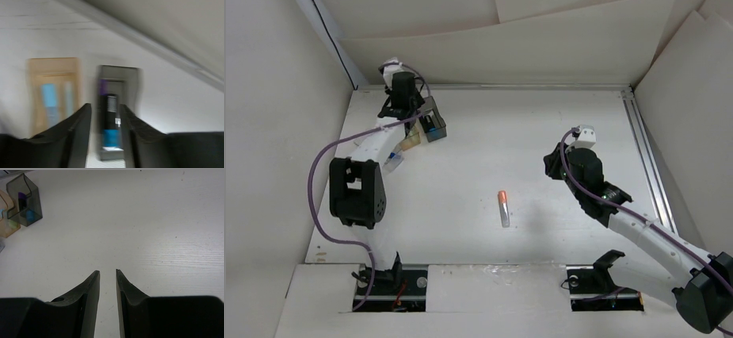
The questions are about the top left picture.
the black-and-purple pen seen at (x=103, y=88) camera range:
0.306 m
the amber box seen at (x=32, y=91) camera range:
0.295 m
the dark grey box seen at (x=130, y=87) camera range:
0.340 m
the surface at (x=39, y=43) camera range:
0.322 m
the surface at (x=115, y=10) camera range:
0.390 m
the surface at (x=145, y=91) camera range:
0.357 m
